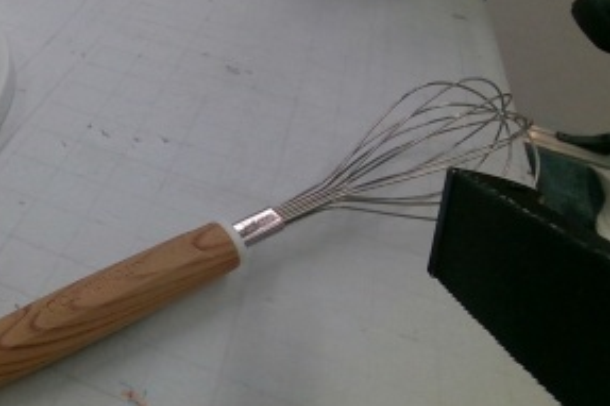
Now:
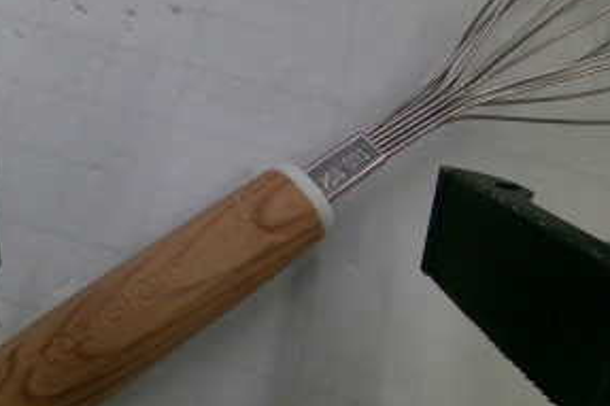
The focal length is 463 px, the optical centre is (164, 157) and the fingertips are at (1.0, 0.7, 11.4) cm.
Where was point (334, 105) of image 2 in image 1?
[264, 202]
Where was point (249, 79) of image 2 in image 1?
[208, 183]
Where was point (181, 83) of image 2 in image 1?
[163, 181]
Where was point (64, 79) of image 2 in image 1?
[88, 171]
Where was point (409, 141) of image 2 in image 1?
[300, 214]
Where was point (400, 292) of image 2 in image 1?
[303, 324]
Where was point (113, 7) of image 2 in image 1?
[125, 135]
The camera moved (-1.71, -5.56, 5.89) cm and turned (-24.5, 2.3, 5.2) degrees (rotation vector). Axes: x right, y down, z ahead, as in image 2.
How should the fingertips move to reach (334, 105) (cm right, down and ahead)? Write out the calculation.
Match in image 1: (264, 202)
Lens distortion: small
With the camera's turn undone = (264, 202) rotated by (24.5, -2.3, -5.2) degrees = (244, -10)
Parallax in y = -10 − 105 = -115 px
Pixels from centre = -10 − 157 = -167 px
Depth = (focal length × move down − pixels from centre × move ahead) ÷ parallax = (463 × (-5.56) − (-167) × 5.89) ÷ (-115) = (-2574.28 − (-983.63)) ÷ (-115) = -1590.65 ÷ (-115) = 13.8 cm
Right of the camera = (x − centre x) × depth ÷ focal length = (334 − 164) × 13.8 ÷ 463 = 5.1 cm
Down from the camera = (y − centre y) × depth ÷ focal length = (105 − 157) × 13.8 ÷ 463 = -1.5 cm
From the fingertips = (right, down, depth) − fingertips = (5.1, -1.5, 13.8) − (1.0, 0.7, 11.4) = (4.1, -2.2, 2.4) cm
Would the fingertips close on that exact spot? no
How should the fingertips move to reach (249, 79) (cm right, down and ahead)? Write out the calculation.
Match in image 1: (208, 183)
Lens distortion: small
With the camera's turn undone = (208, 183) rotated by (24.5, -2.3, -5.2) degrees = (184, -27)
Parallax in y = -27 − 79 = -106 px
Pixels from centre = -27 − 157 = -184 px
Depth = (focal length × move down − pixels from centre × move ahead) ÷ parallax = (463 × (-5.56) − (-184) × 5.89) ÷ (-106) = (-2574.28 − (-1083.76)) ÷ (-106) = -1490.52 ÷ (-106) = 14.1 cm
Right of the camera = (x − centre x) × depth ÷ focal length = (249 − 164) × 14.1 ÷ 463 = 2.6 cm
Down from the camera = (y − centre y) × depth ÷ focal length = (79 − 157) × 14.1 ÷ 463 = -2.4 cm
From the fingertips = (right, down, depth) − fingertips = (2.6, -2.4, 14.1) − (1.0, 0.7, 11.4) = (1.6, -3.1, 2.7) cm
Would the fingertips close on that exact spot? no
